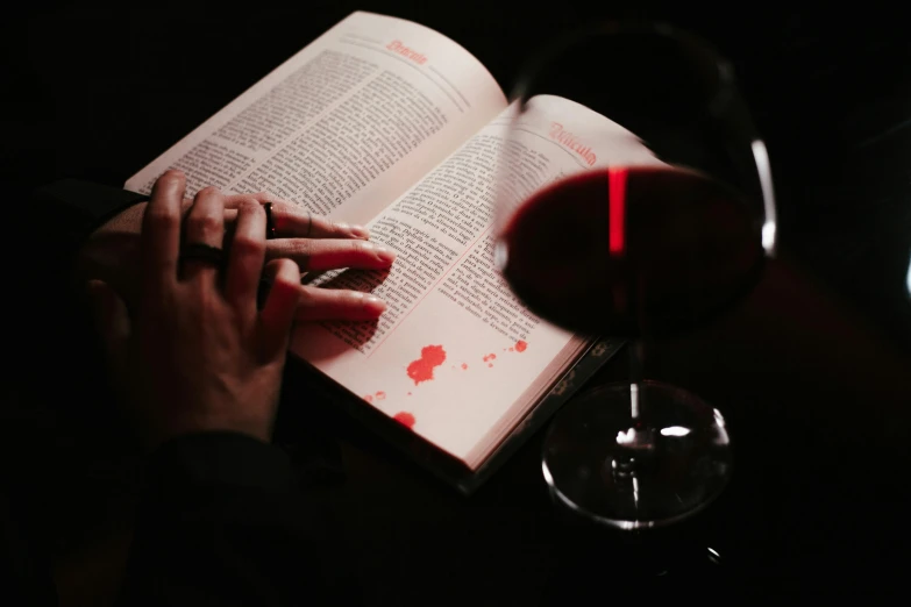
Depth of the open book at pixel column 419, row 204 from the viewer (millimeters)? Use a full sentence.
The distance from the camera to the open book at pixel column 419, row 204 is 621 mm.
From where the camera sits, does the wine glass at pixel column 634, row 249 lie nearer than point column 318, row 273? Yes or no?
yes
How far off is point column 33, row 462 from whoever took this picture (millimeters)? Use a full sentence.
Relative to the camera, point column 33, row 462 sits at a depth of 581 mm.
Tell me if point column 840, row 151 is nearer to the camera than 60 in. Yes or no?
yes
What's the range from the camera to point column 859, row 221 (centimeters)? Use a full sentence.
The z-distance from the camera to point column 859, row 221 is 58.1 cm.
